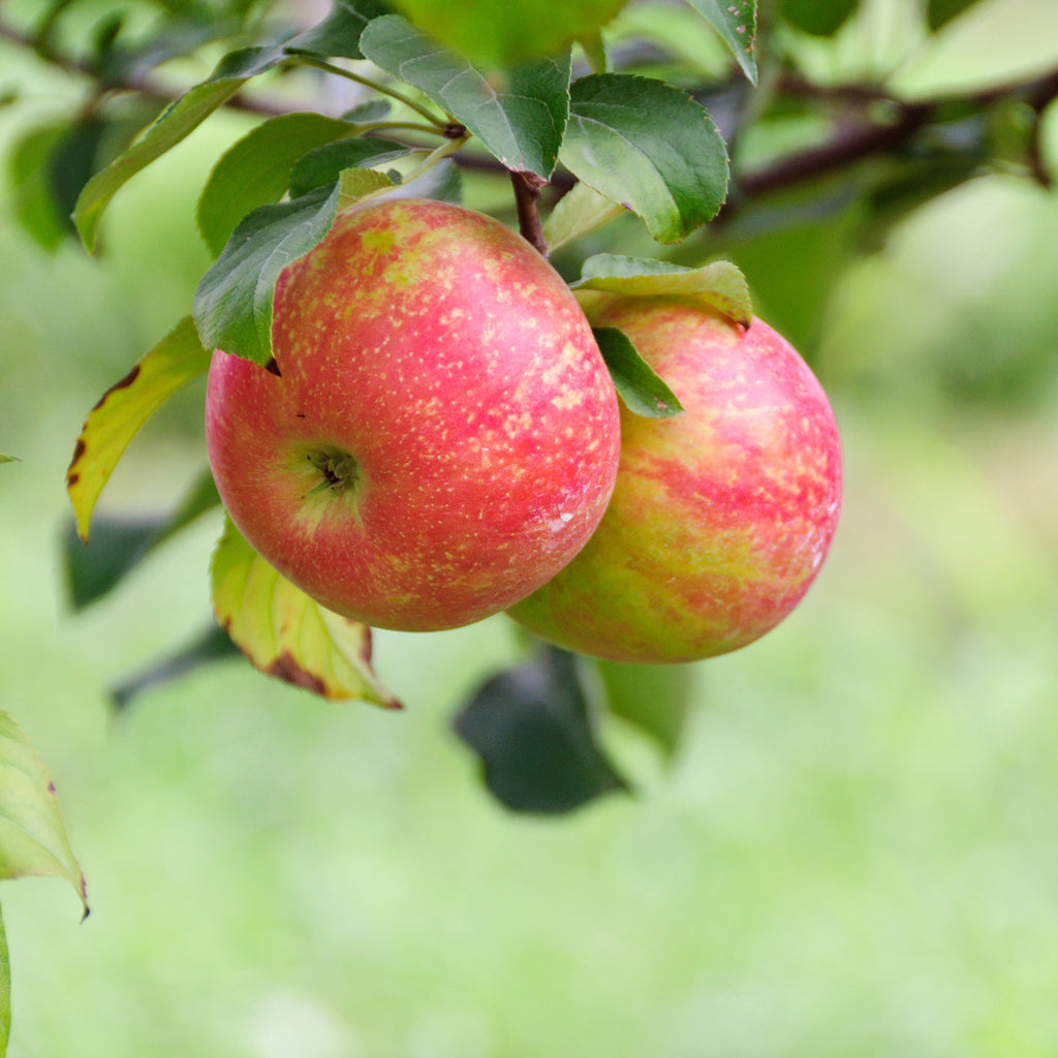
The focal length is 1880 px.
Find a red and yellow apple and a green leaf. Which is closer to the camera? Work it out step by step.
Red and yellow apple: at (415, 419), depth ≈ 33.2 cm
Green leaf: at (130, 413), depth ≈ 37.3 cm
Depths: 33.2 < 37.3
Closer to the camera: red and yellow apple
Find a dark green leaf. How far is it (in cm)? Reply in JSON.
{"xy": [169, 132], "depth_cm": 34.9}
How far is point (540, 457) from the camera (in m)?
0.34
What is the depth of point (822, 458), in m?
0.39
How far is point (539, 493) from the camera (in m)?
0.34
